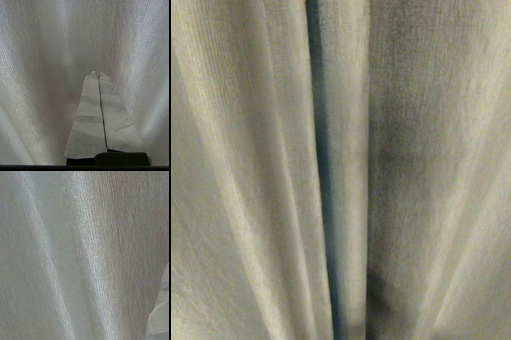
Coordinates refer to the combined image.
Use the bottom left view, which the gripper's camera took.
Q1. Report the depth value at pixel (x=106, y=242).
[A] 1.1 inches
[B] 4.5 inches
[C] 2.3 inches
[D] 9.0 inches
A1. [D]

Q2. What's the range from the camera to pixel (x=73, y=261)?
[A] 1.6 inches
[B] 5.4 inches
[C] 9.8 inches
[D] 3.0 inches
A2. [C]

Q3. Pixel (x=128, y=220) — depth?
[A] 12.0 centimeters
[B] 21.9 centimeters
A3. [B]

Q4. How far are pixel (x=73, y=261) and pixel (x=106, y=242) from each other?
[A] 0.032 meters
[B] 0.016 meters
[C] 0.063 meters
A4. [A]

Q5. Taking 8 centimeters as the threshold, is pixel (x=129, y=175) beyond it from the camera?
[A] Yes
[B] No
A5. [A]

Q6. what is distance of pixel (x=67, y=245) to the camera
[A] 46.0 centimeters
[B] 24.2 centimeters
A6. [B]

